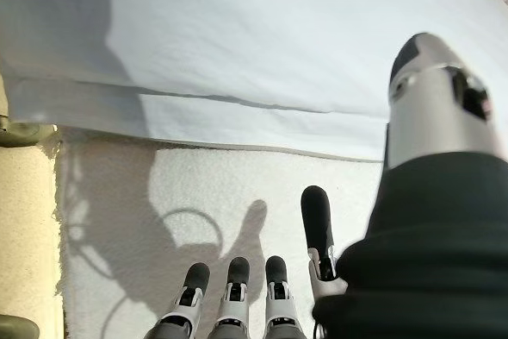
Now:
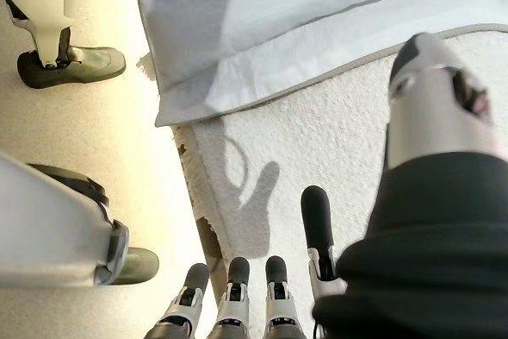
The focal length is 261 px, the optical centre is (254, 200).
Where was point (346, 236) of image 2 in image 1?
hidden
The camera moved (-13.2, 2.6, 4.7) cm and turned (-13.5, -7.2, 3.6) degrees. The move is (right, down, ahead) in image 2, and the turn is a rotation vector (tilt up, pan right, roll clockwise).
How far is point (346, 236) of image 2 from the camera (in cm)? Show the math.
Same point in image 1: hidden, so can't triangulate
Estimated depth: about 23.5 cm
